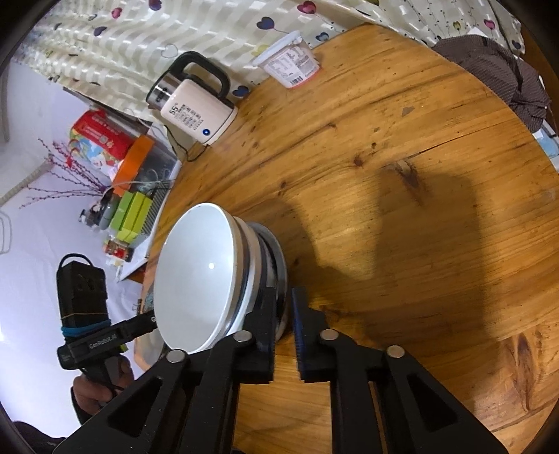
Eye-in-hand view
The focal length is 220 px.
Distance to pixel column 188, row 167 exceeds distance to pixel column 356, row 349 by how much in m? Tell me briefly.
by 0.530 m
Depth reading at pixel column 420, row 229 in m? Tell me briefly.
0.119 m.
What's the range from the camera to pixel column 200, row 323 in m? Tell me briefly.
Roughly 0.152 m.
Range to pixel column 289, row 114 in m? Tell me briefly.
0.300 m, roughly.
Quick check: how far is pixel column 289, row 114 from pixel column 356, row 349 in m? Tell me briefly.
About 0.332 m apart.
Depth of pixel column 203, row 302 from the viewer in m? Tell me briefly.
0.164 m from the camera.
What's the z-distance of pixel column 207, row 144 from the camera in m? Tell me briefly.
The depth is 0.532 m.
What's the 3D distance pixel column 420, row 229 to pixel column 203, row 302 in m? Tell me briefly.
roughly 0.172 m
